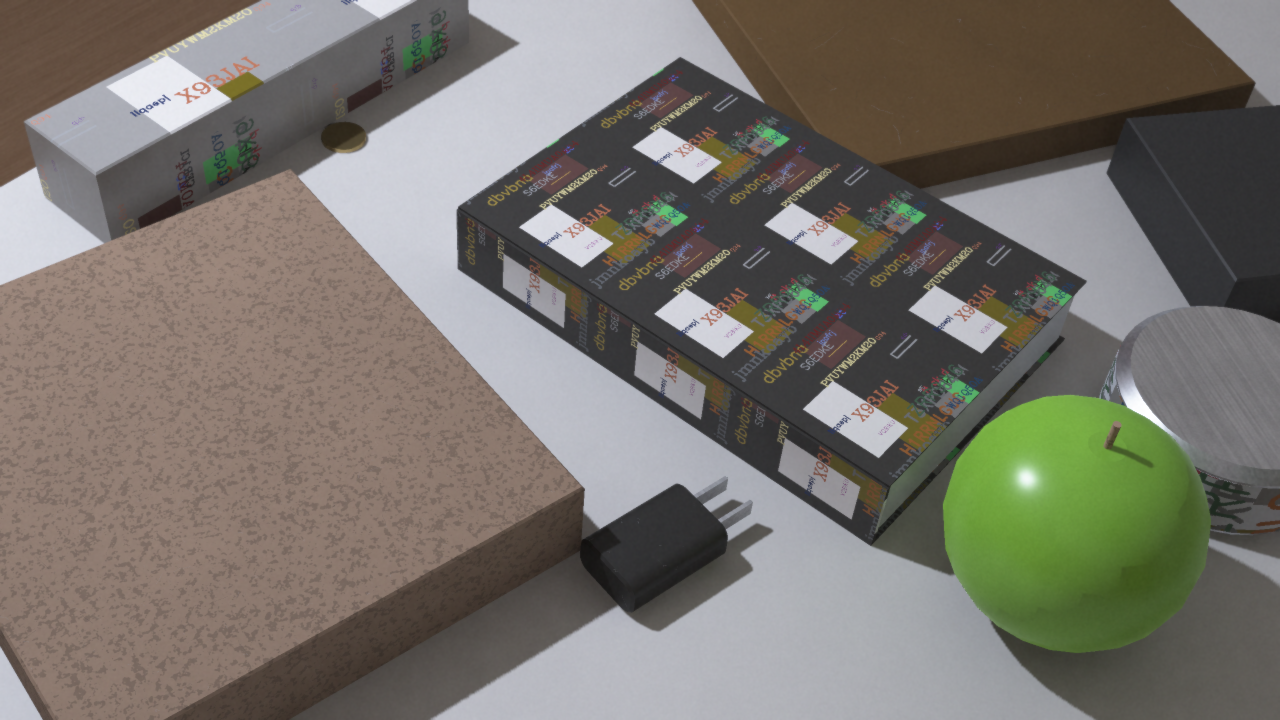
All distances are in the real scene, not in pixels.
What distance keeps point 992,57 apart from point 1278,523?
0.839 ft

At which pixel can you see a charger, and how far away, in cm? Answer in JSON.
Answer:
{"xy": [658, 544], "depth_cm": 50.8}

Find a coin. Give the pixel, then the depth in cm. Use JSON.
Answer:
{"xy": [343, 137], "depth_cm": 65.8}

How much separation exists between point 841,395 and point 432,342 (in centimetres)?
14.1

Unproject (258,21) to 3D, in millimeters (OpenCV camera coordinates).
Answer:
(-158, -140, 648)

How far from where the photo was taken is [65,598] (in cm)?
45.7

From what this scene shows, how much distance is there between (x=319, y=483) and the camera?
49.2cm

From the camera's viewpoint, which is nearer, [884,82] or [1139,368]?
[1139,368]

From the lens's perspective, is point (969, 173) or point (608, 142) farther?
point (969, 173)

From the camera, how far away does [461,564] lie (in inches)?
18.89

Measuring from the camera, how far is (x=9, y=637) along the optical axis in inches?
17.59

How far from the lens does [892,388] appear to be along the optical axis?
1.772 ft

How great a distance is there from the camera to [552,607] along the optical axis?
0.507m

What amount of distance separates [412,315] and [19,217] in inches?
7.21

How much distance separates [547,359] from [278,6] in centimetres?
20.3

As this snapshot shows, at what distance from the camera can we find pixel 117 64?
1673mm

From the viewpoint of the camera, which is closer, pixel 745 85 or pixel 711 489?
pixel 711 489

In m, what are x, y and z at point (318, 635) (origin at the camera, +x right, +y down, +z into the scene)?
(-0.093, 0.080, 0.455)

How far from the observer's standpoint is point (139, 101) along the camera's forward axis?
1.993ft
